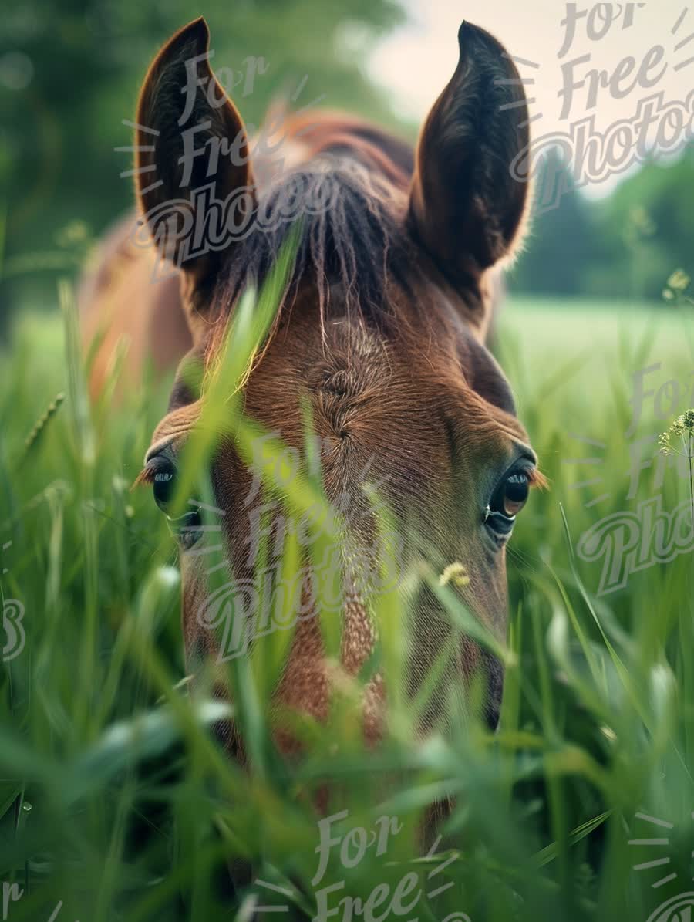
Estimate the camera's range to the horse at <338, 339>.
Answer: 49.5 centimeters
